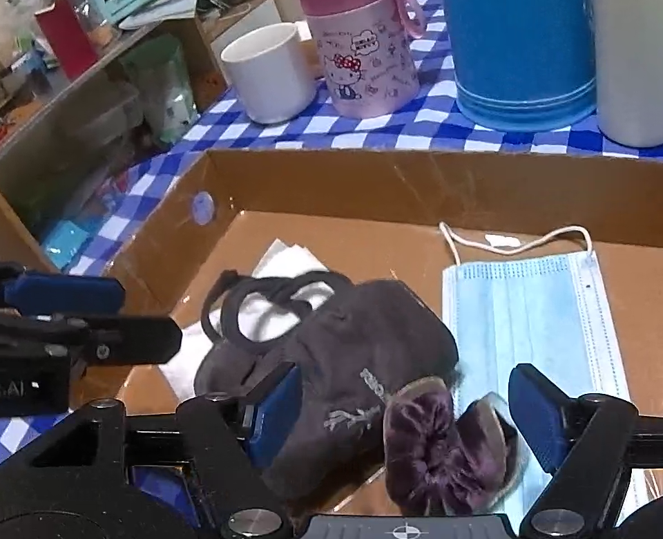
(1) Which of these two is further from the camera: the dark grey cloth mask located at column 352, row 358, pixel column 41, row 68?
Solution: pixel column 41, row 68
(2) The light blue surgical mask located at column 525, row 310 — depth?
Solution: roughly 26.7 cm
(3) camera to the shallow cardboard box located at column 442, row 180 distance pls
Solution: roughly 30.6 cm
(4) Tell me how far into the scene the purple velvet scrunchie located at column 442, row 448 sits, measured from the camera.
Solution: roughly 20.0 cm
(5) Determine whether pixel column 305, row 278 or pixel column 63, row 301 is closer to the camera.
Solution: pixel column 63, row 301
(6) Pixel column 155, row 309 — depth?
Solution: roughly 35.6 cm
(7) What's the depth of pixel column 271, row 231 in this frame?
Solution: roughly 39.2 cm
